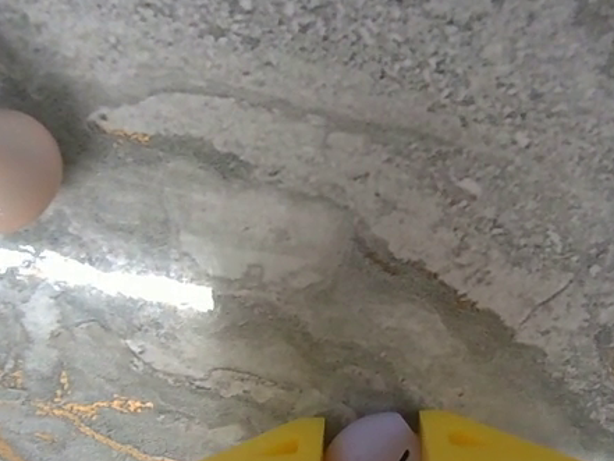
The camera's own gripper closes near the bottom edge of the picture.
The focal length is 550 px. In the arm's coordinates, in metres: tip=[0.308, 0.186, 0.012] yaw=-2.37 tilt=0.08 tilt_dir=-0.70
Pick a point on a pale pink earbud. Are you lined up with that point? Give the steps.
Pale pink earbud: pixel (372, 460)
Going straight down, the gripper lands at: (372, 440)
Offset right in the image ≈ -0.001 m
Offset up in the image ≈ 0.005 m, after correcting for the viewing angle (in raw pixels, the point is below the landing spot)
Image right, in the arm's axes = (cos(yaw), sin(yaw)) = (cos(-2.37), sin(-2.37)) = (-0.717, -0.697)
Image up, in the arm's axes = (-sin(yaw), cos(yaw)) = (0.697, -0.717)
Move = offset right × image right + offset up × image up = -0.001 × (-0.717, -0.697) + 0.005 × (0.697, -0.717) = (0.004, -0.003) m
Target = tip + move = (0.308, 0.186) + (0.004, -0.003) = (0.312, 0.183) m
Length of the move = √(0.004² + (-0.003)²) = 0.005 m
Lined up (within 0.02 m)? 0.005 < 0.02, so yes
